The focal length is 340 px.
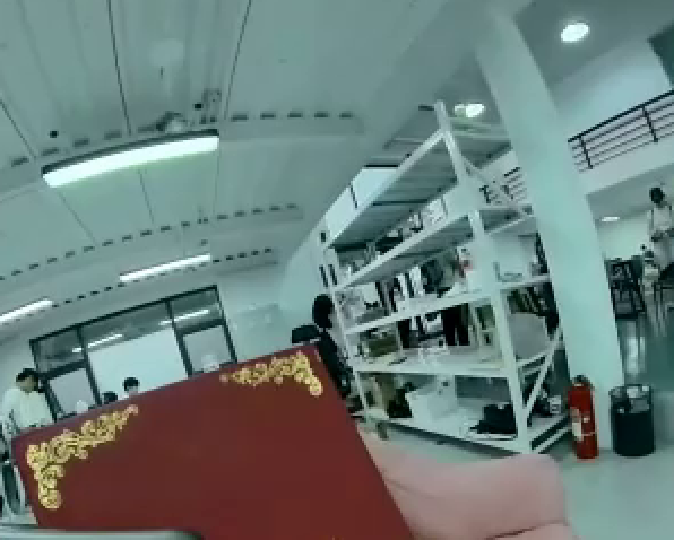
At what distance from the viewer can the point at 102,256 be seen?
3.99m

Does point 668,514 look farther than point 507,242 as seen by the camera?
No

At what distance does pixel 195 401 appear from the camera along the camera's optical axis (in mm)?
161

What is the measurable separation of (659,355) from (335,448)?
274.1 cm

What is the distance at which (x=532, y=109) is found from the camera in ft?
5.77

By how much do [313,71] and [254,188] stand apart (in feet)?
5.93

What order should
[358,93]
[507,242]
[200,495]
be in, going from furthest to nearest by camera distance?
[507,242] > [358,93] > [200,495]

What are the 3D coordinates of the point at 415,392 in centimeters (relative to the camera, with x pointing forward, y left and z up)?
(240.4, -58.5, -90.0)

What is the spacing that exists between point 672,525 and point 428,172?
226.2cm

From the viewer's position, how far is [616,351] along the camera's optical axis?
1.47m

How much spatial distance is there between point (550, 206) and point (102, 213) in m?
3.89

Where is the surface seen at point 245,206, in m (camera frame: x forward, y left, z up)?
(4.450, 1.139, 0.813)

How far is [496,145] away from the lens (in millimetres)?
2004

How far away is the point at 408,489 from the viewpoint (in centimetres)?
63.4

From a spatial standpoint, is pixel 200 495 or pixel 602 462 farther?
pixel 602 462

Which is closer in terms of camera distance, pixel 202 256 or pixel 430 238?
pixel 430 238

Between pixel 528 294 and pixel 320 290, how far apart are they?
4.00 m

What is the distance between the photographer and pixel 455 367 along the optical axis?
1.84 m

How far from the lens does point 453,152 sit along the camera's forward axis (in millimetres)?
1686

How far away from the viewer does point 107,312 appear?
17.217 ft

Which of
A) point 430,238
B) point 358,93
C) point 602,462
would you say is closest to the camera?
point 602,462

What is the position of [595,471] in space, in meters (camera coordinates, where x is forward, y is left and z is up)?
(1.209, -1.309, -0.924)

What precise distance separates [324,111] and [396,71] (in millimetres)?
699
